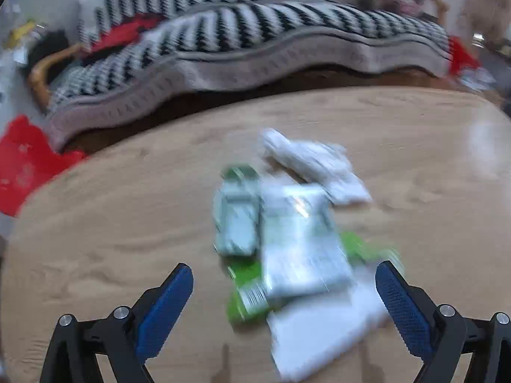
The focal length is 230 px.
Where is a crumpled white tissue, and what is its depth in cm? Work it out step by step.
Position in the image: (314, 164)
Edges: (271, 129), (371, 198)
Apparent size = √((371 − 271)² + (198 − 129)²) = 121 px
Actual size ≈ 12.1 cm
Depth = focal length × actual size ÷ apparent size = 230 × 12.1 ÷ 121 = 23.0 cm
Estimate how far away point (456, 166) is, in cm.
22.9
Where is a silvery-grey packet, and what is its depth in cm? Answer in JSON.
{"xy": [300, 241], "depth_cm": 15.1}
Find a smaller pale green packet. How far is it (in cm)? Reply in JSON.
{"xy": [236, 219], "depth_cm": 17.5}
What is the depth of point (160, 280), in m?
0.174
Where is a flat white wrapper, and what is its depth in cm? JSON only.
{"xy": [326, 335], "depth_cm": 11.1}
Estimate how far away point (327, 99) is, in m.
0.300
